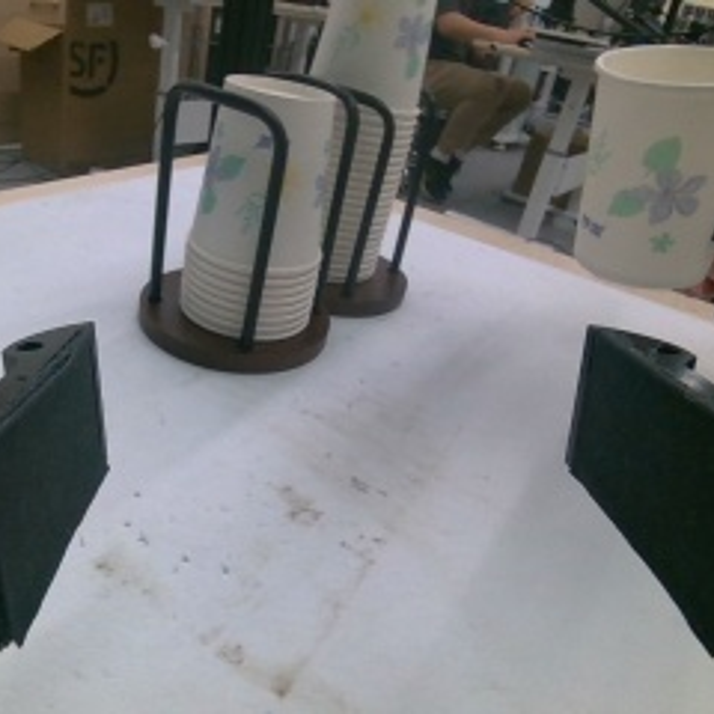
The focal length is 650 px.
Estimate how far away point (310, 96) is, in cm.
31.7
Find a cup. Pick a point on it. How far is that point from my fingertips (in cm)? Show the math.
Where the fingertips would meet: at (335, 399), depth ≈ 11.4 cm
Cup: at (688, 99), depth ≈ 22.0 cm
Ahead = object depth - fingertip depth = 22.0 - 11.4 = 10.6 cm
Right of the fingertips ≈ 13.1 cm
Down from the fingertips ≈ -9.6 cm
Total distance = √(ahead² + right² + down²) = √(10.6² + 13.1² + (-9.6)²) = 19.4 cm
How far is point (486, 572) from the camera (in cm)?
23.8
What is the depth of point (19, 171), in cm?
259.7
